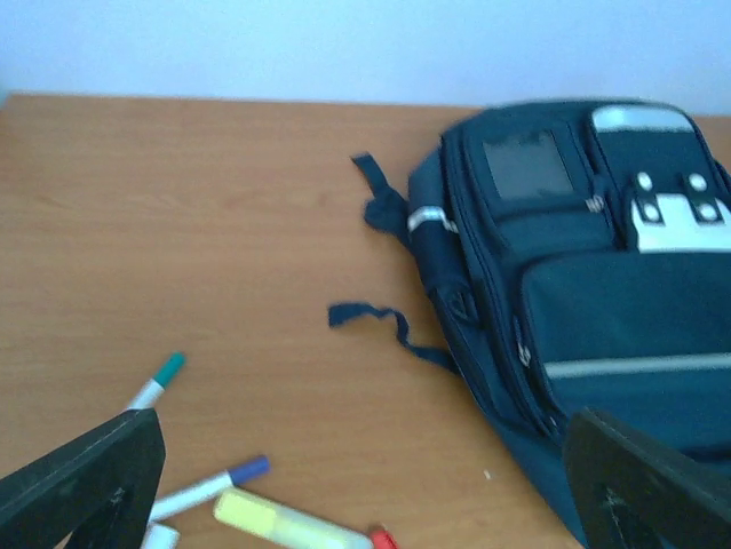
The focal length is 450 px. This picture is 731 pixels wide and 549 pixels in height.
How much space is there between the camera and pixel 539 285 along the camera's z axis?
384 millimetres

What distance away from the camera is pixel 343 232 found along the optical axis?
507mm

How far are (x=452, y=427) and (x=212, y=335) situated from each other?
23.3 centimetres

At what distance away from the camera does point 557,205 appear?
1.416 ft

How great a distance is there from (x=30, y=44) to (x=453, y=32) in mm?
542

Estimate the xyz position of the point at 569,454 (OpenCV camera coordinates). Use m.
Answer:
(0.042, 0.037, 0.092)

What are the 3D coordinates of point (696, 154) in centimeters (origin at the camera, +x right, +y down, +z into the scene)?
(34.6, -12.5, 46.8)

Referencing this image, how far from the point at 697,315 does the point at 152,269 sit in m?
0.505

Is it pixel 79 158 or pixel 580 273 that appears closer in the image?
pixel 580 273

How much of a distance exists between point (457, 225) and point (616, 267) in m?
0.145

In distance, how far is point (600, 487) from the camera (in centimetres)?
8.1

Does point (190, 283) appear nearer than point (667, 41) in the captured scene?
Yes

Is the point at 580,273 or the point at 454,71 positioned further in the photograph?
the point at 454,71

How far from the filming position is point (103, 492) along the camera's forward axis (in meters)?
0.074

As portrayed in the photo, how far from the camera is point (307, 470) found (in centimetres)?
35.5

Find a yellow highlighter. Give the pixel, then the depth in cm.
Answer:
[286, 523], 32.0 cm

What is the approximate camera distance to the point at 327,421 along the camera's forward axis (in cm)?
38.0

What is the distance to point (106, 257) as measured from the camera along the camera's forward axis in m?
0.456
